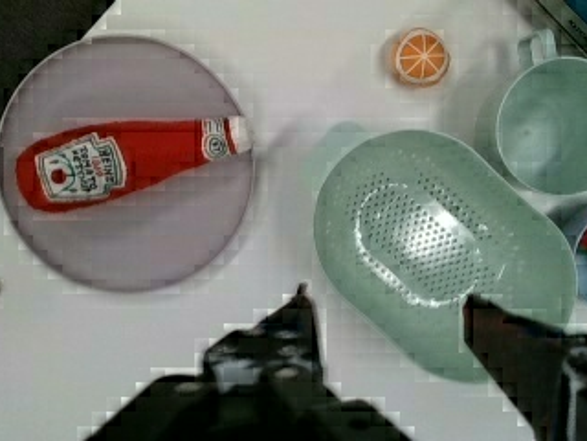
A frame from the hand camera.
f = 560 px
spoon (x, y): spoon not visible
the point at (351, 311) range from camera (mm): 576
